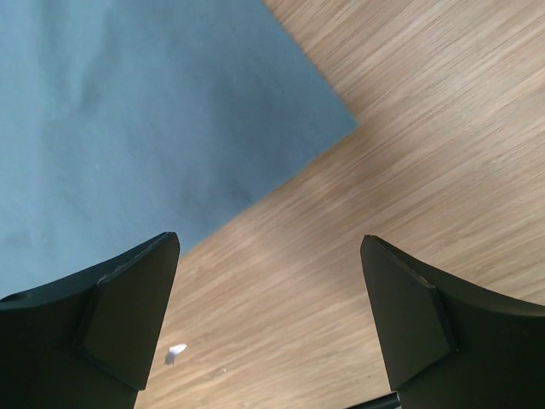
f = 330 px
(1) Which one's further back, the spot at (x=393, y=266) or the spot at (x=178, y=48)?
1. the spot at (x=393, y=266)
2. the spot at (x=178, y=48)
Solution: 2
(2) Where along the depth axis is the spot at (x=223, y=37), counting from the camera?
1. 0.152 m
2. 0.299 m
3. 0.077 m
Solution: 1
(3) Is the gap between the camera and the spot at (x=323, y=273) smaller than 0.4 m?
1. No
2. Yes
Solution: 2
